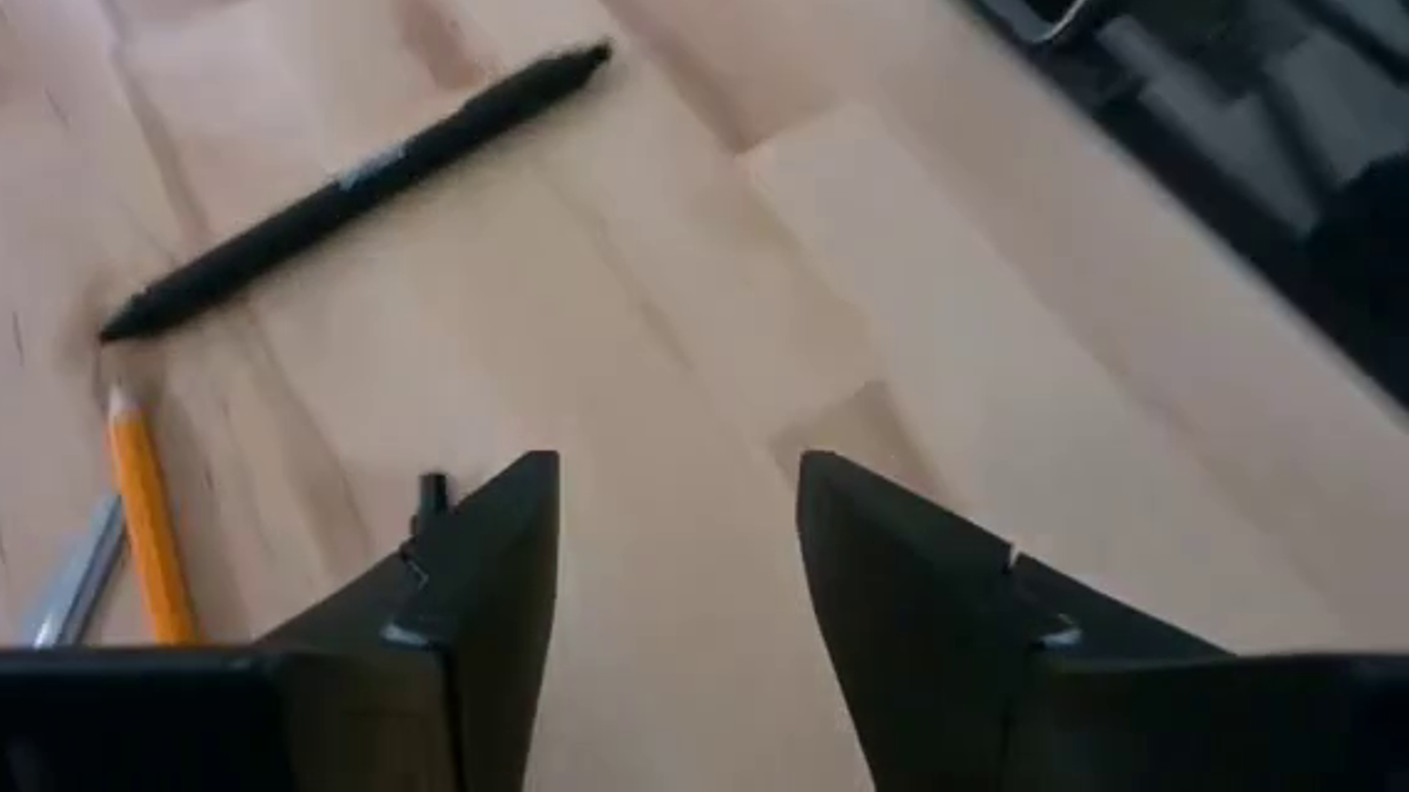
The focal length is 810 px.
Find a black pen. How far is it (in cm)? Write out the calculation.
Position in the image: (553, 77)
Opposite edges: (106, 340), (607, 45)
Span in the image = sqrt((607 - 106)^2 + (340 - 45)^2) = 581 px
Actual span: about 14.5 cm
Distance from the camera = focal length * actual span / span in the image = 810 * 14.5 / 581 = 20.2 cm
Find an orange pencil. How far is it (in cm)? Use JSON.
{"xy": [157, 560], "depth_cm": 15.7}
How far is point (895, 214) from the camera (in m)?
0.206
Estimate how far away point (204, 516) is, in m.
0.166
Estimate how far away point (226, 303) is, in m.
0.188
